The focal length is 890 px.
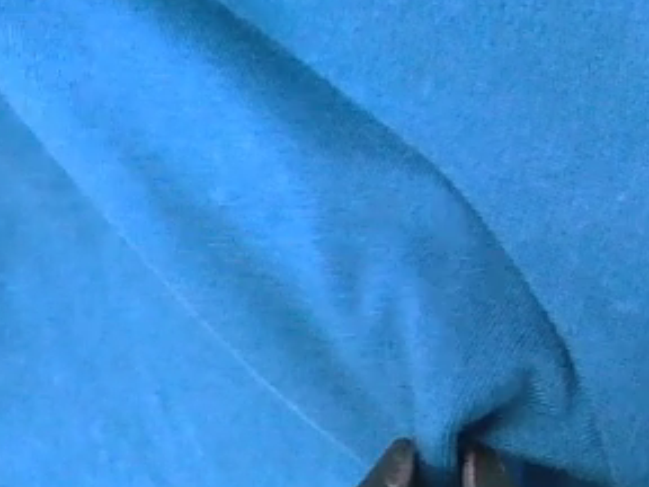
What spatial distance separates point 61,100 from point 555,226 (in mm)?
101

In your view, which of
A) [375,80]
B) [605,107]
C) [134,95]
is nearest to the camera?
[605,107]

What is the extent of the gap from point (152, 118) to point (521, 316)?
8.0 cm

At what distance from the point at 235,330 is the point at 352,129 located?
46mm

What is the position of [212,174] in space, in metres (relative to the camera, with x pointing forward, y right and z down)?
(0.169, -0.020, -0.012)

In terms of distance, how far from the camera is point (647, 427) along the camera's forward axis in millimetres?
130

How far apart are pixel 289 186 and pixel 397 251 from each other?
0.075 ft

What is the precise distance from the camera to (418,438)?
141 mm

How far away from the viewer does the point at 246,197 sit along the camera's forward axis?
0.538ft

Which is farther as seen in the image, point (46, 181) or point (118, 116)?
point (46, 181)

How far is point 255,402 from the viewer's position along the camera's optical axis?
0.618ft

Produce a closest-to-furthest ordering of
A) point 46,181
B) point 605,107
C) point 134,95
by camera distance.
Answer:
point 605,107
point 134,95
point 46,181

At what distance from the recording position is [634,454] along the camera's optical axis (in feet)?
0.430

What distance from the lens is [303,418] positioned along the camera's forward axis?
18.0 cm

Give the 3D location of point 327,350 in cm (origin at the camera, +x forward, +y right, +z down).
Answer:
(16.2, 0.1, 1.9)

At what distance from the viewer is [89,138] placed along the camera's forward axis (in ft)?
0.600

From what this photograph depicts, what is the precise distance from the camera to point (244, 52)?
0.168 meters

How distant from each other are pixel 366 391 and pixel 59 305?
0.314 feet

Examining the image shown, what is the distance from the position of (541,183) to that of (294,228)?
4.4 centimetres

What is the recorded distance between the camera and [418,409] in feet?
0.464

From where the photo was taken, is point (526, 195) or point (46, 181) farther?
point (46, 181)

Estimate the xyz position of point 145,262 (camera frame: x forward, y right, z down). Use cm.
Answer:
(20.3, -3.8, 0.5)

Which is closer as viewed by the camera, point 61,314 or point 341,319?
point 341,319
